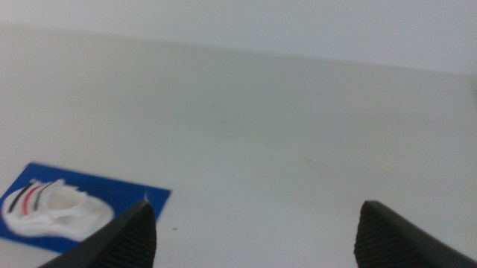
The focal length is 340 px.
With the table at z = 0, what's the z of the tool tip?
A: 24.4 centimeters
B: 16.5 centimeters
A

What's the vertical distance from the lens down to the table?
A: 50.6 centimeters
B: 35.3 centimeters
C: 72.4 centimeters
B

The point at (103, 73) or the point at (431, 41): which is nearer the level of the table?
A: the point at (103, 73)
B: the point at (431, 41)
A

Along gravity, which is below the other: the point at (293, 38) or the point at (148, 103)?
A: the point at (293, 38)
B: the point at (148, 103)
B

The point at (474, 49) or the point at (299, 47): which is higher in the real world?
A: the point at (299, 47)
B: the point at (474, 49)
B

